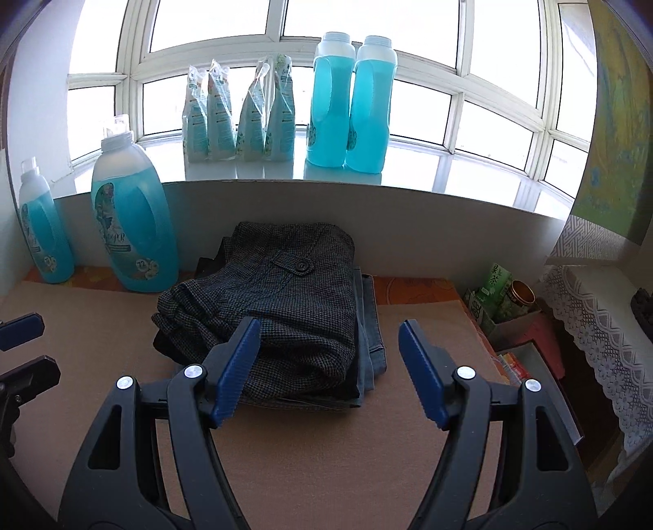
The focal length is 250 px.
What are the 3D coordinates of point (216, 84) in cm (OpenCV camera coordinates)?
(-22.4, -35.2, 38.4)

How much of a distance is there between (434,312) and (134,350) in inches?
19.60

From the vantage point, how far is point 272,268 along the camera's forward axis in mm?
346

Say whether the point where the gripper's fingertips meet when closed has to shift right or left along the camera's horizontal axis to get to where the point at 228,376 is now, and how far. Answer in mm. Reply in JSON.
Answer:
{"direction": "left", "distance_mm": 34}

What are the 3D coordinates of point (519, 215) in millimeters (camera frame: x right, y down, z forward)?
(430, -95, 437)

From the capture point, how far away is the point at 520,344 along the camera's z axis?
1.396 feet

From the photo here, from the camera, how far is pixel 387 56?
1.095 feet

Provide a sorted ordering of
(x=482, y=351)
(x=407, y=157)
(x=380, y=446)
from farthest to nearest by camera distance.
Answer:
(x=407, y=157) > (x=482, y=351) > (x=380, y=446)

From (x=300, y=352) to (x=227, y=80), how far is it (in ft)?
1.854

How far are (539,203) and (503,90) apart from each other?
33.65 inches

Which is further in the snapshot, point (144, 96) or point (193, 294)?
point (144, 96)

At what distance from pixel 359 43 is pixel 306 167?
874 millimetres

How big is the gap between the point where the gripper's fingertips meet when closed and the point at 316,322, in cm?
12.8

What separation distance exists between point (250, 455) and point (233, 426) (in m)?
0.040

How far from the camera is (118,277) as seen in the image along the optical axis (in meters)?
0.355

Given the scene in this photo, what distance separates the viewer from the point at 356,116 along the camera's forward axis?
39.5cm

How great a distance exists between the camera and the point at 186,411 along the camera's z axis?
53mm

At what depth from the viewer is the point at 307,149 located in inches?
18.36

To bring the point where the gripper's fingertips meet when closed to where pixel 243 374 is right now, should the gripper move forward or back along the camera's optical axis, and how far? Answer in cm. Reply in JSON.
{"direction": "back", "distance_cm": 4.2}

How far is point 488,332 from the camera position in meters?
0.416

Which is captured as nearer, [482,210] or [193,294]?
[193,294]

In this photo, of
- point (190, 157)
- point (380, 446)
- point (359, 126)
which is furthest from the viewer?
point (190, 157)

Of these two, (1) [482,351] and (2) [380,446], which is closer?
(2) [380,446]

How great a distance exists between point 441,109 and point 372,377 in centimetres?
125.6

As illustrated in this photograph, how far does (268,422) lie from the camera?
0.232 m

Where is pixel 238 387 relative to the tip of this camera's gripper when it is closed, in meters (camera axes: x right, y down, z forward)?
(-0.034, 0.011, -0.050)

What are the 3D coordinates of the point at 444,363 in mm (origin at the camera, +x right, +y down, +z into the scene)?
(43, 39, 79)
